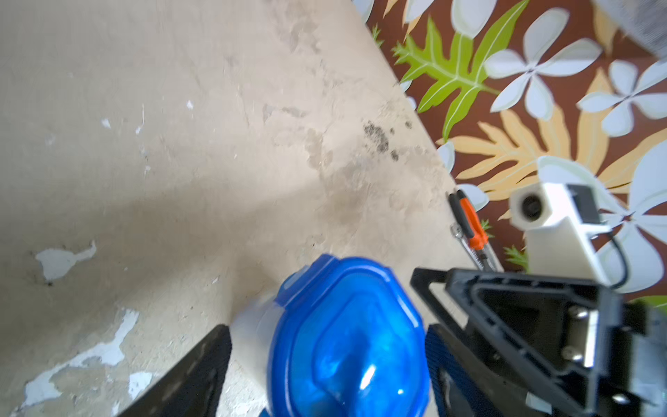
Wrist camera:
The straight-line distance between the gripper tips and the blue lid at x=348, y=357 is 0.012 m.
